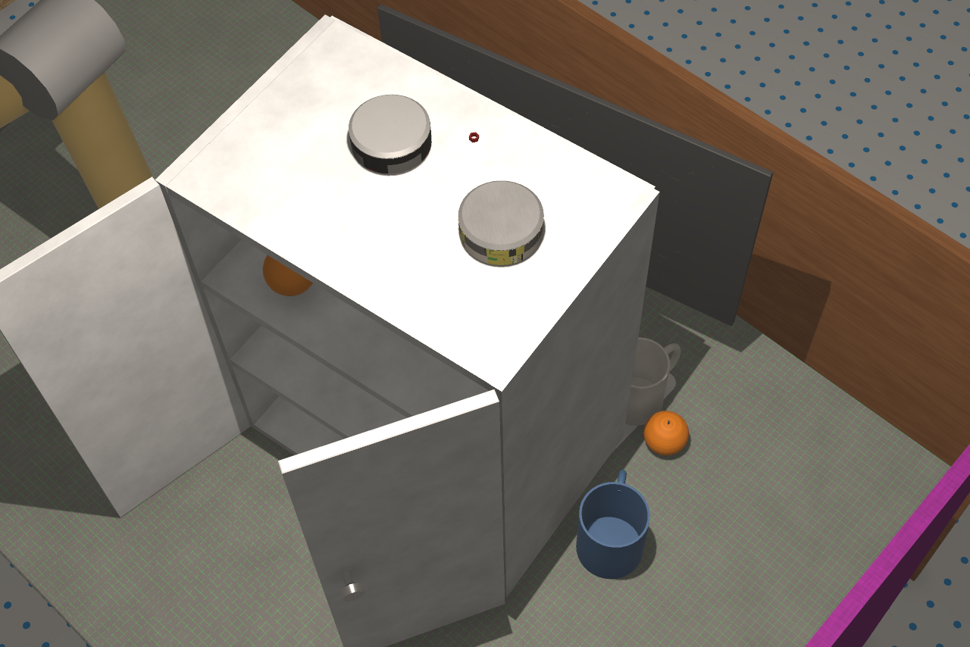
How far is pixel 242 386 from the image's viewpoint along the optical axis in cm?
177.8

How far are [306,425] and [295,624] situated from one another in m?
0.279

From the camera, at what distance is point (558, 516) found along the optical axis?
1.762 metres

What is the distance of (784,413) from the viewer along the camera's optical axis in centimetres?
187.5

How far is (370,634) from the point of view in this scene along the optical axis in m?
1.656

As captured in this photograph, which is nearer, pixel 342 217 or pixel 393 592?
pixel 342 217

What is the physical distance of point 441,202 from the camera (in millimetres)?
1382

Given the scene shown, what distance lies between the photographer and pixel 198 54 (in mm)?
2247

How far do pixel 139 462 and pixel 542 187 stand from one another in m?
0.700

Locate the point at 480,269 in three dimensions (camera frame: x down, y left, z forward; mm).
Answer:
(-54, 5, 1339)

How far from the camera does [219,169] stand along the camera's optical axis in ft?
4.630

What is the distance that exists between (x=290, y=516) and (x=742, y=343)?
0.683 m

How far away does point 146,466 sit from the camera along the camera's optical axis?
5.798 feet

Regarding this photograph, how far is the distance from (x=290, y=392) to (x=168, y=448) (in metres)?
0.209

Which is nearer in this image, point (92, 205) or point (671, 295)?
point (671, 295)

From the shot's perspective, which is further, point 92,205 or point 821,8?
point 821,8

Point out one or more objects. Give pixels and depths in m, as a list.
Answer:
- can (390, 134): 1.386 m

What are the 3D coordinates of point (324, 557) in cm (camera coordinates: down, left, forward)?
(24.6, 16.8, 141.5)
